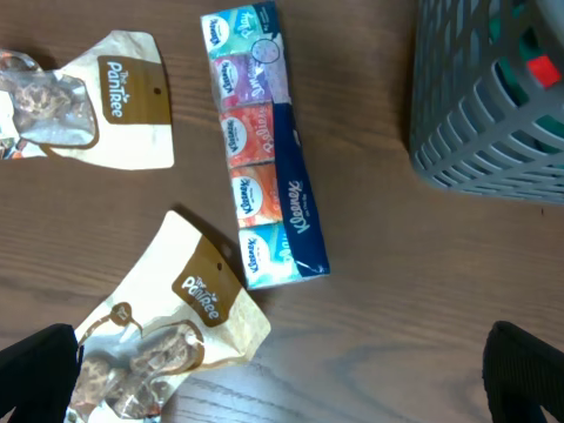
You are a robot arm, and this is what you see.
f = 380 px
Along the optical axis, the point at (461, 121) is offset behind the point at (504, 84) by 5.6 centimetres.
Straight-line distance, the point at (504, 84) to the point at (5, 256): 45.2 centimetres.
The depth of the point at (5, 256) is 37.8 centimetres.
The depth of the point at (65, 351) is 8.7 centimetres.
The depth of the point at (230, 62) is 35.2 centimetres.
